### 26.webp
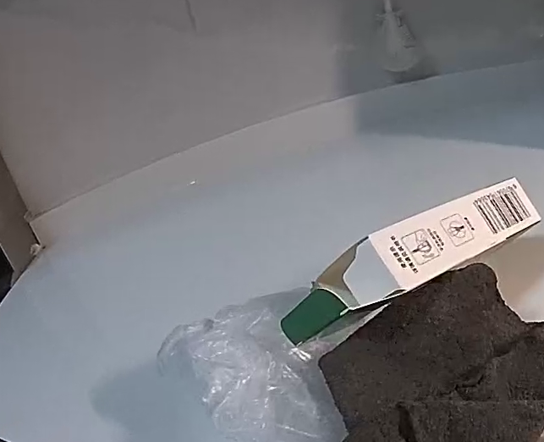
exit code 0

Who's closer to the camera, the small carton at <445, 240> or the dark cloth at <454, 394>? The dark cloth
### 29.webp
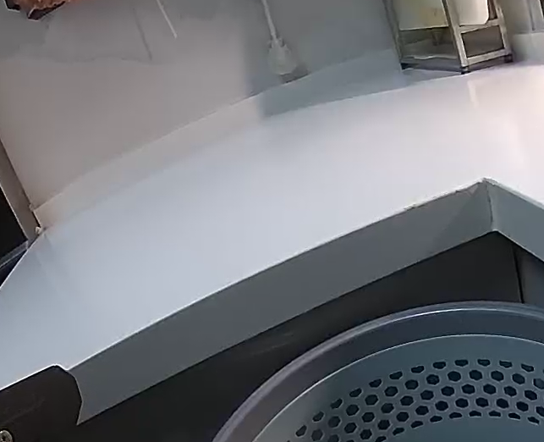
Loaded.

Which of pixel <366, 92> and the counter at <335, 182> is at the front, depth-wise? The counter at <335, 182>
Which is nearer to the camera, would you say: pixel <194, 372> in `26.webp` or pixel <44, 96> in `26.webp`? Pixel <194, 372> in `26.webp`
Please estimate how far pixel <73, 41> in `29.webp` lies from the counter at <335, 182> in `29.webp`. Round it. Roughly 0.61 metres
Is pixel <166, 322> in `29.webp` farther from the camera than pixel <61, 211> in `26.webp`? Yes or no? No
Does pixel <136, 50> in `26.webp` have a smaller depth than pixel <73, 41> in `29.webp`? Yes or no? Yes
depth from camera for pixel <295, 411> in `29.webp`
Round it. Roughly 0.31 metres
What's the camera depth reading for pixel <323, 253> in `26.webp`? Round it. Roughly 0.34 metres
